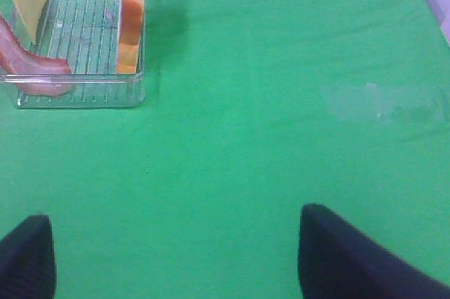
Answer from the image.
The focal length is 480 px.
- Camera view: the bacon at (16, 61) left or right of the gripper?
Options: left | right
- left
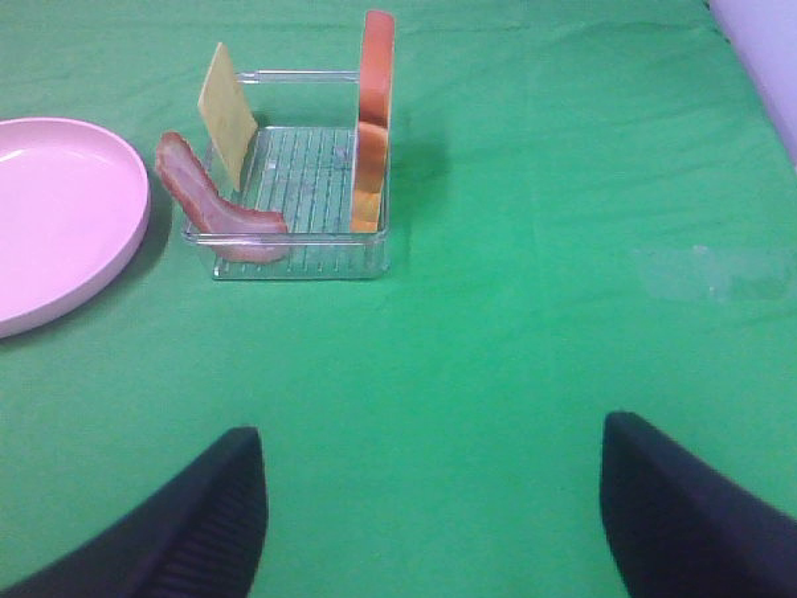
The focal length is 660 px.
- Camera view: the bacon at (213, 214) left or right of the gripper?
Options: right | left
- left
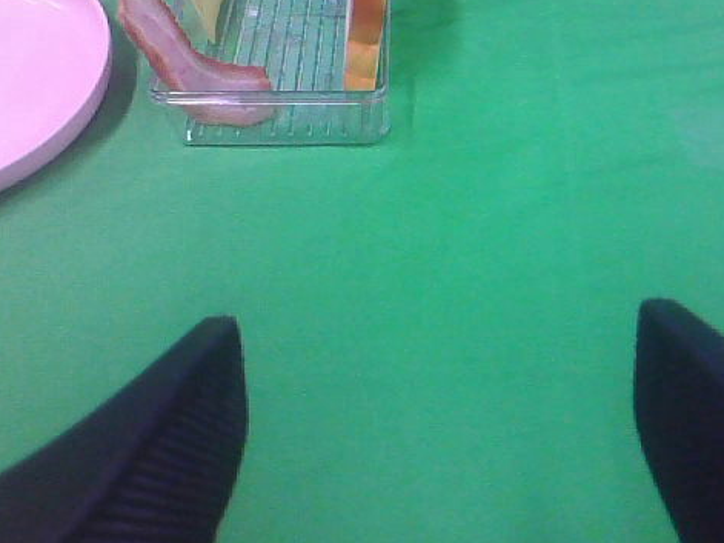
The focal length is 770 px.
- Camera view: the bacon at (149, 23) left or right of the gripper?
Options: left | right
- left
